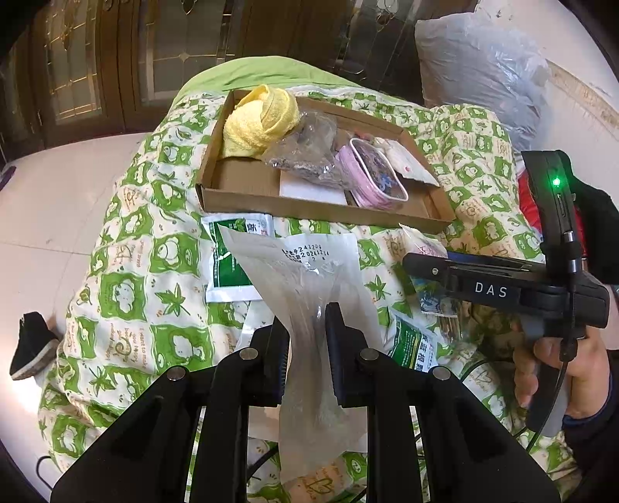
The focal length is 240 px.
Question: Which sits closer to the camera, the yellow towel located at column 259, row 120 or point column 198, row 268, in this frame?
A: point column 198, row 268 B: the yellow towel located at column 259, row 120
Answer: A

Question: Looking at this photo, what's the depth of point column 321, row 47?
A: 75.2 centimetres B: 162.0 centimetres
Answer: A

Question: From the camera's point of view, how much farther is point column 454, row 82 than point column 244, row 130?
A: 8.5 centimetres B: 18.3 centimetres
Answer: B

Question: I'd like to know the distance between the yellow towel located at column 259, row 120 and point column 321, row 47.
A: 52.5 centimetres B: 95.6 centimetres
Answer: B

